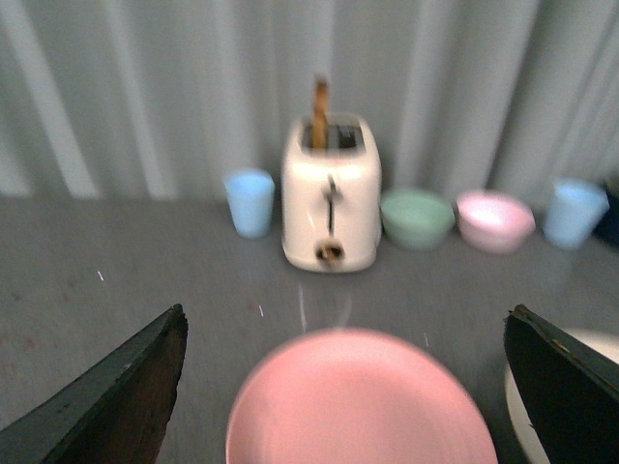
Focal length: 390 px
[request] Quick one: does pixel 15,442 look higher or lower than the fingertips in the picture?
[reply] In the picture, pixel 15,442 appears lower than the fingertips.
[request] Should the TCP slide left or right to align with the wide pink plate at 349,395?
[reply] Right for the wide pink plate at 349,395.
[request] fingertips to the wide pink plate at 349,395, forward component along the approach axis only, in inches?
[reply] Something like 7.2 inches.
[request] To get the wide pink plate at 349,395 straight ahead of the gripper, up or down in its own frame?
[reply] Go down.
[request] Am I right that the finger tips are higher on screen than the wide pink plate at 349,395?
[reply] Yes.
